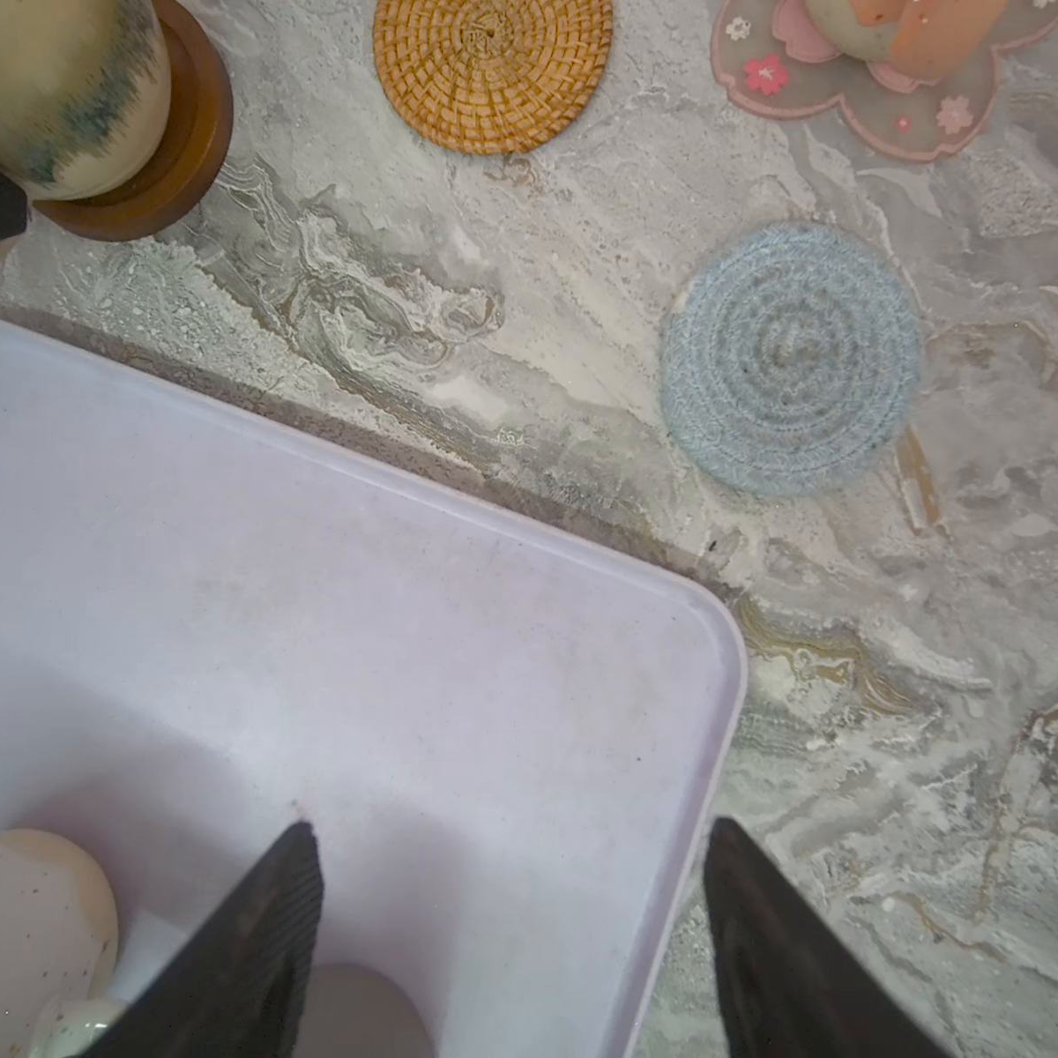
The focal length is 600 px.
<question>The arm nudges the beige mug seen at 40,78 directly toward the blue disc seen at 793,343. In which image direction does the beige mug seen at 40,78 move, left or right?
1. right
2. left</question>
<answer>1</answer>
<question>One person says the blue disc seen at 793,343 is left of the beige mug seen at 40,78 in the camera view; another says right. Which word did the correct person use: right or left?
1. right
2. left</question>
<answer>1</answer>
